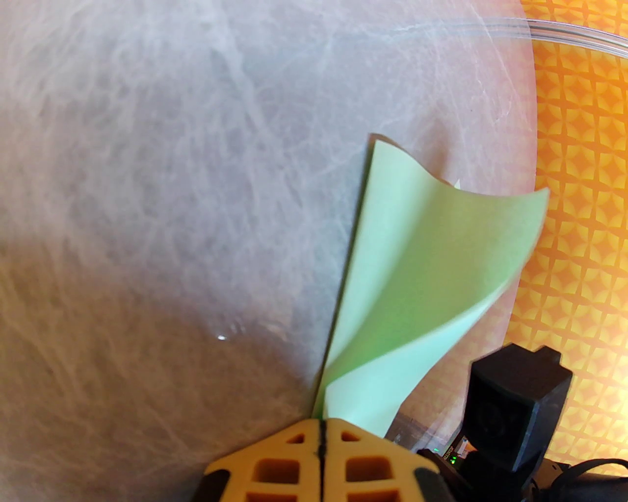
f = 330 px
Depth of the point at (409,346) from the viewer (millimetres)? 91
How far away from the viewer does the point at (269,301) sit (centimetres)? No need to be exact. 7
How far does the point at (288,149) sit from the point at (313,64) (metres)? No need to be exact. 0.02
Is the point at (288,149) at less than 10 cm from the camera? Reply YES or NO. YES.
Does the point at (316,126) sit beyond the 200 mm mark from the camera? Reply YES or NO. NO.
